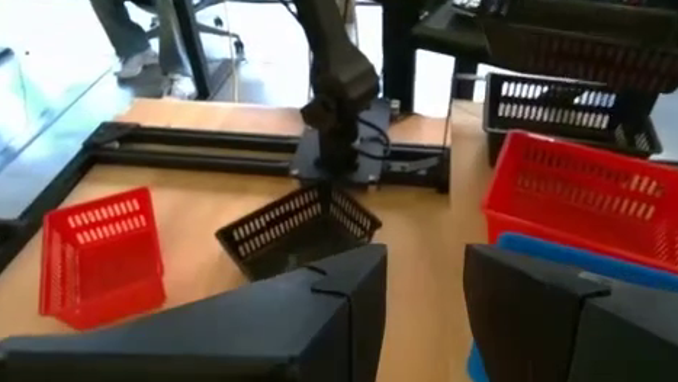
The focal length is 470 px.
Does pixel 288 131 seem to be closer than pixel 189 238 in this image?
No

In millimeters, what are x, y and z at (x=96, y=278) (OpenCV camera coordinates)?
(-287, 103, 589)

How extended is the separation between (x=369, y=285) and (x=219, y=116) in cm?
81.1

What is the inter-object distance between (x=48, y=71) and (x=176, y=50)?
91.1 centimetres

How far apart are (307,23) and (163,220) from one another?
32.7 centimetres

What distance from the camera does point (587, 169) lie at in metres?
0.411

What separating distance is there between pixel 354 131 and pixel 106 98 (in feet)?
7.164

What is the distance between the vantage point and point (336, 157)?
65.2 cm

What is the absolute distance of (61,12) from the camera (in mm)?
3004

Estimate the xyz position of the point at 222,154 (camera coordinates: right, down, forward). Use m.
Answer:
(-0.178, -0.057, 0.751)

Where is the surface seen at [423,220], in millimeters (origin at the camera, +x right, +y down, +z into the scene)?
(116, 39, 632)

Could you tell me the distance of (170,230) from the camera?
2.122 ft

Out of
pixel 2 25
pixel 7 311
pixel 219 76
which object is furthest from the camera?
pixel 2 25

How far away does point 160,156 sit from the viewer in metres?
0.746

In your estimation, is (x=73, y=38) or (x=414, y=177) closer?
(x=414, y=177)

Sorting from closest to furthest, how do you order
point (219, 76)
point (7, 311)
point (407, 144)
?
point (7, 311) → point (407, 144) → point (219, 76)

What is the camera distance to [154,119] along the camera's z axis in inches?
33.43

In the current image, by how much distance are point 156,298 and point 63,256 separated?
0.439 feet

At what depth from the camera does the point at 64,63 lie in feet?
8.947

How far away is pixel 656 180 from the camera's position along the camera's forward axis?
382 millimetres

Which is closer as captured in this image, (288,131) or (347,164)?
(347,164)

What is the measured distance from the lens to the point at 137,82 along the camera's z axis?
2437 mm

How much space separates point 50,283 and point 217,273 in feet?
0.552
